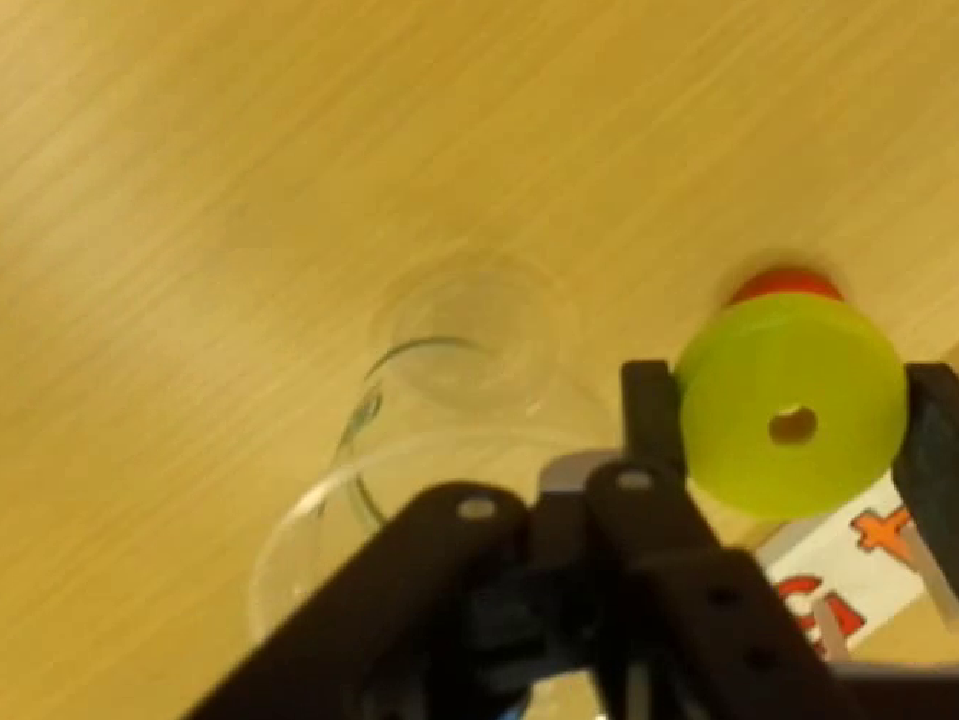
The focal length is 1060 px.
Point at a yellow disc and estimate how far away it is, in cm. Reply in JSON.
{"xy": [791, 455], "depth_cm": 16.3}
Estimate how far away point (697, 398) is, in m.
0.16
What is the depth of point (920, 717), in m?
0.09
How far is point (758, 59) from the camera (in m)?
0.28
